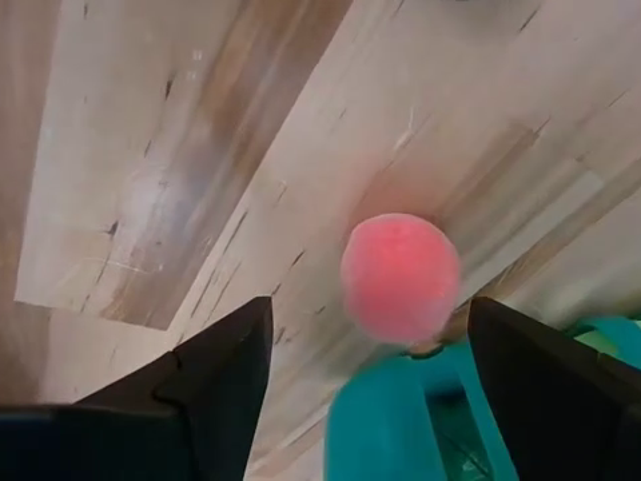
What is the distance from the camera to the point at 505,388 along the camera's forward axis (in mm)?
87

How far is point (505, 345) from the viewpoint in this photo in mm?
87

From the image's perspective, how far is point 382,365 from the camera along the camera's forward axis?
6.60 inches

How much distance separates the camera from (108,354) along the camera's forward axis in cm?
15.5

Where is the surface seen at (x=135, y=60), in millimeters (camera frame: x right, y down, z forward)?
(-35, -34, 83)

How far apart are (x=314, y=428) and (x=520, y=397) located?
0.164 m

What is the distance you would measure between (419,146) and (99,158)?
2.87 inches

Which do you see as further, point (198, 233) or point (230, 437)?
point (198, 233)

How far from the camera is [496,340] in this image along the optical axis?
0.091 m

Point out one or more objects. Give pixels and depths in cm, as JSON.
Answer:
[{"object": "round pink fruit", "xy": [401, 275], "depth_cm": 10.0}]

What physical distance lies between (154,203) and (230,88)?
0.037 m

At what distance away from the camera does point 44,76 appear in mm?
84

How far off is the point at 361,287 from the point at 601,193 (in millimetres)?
76

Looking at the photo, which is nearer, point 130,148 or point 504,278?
point 130,148

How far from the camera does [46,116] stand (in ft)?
0.295

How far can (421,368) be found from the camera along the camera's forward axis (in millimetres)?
174

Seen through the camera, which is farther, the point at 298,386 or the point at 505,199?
the point at 298,386

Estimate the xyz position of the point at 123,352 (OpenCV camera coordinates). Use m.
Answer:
(-0.069, 0.039, 0.155)
